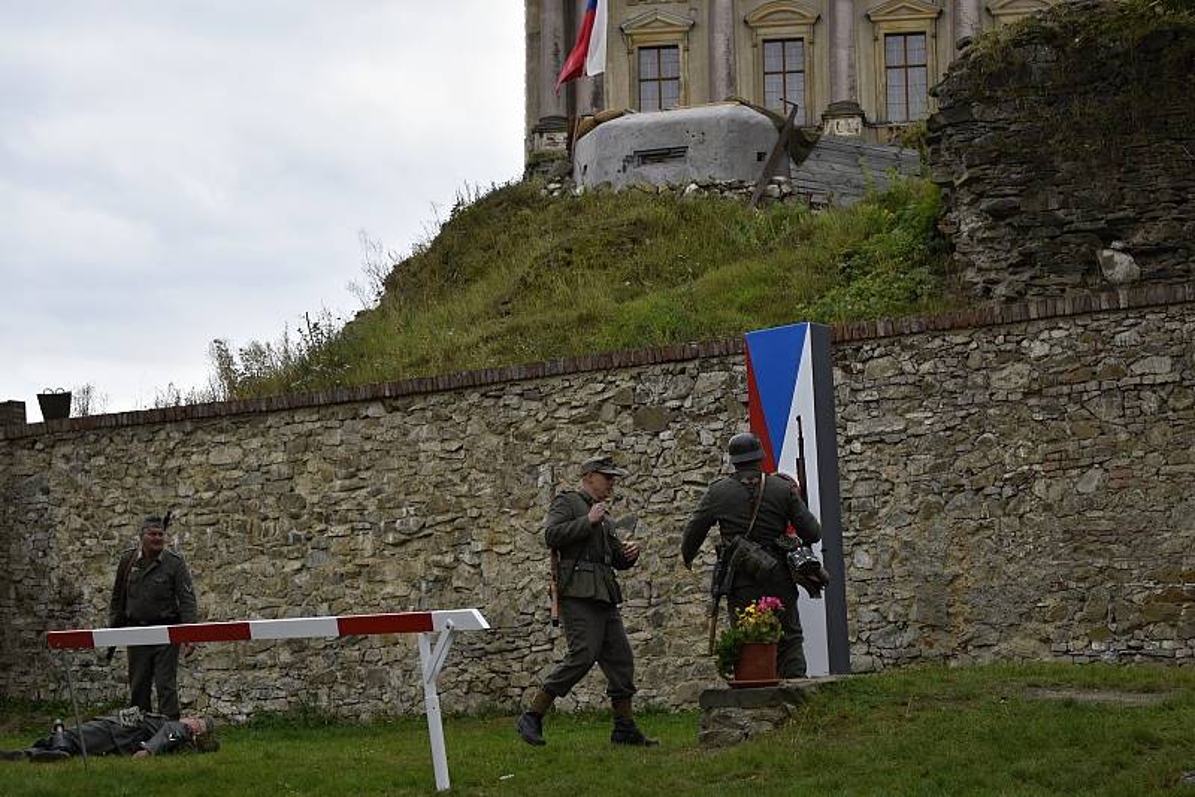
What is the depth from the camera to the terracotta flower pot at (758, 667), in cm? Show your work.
Opposite edges: (731, 680), (780, 680)
Physical size across the line of sight: about 28.2 cm
Apparent size = 780 - 731 = 49 px
Focal length: about 1890 px
Depth = focal length * physical size / apparent size = 1890 * 28.2 / 49 = 1087.7 cm
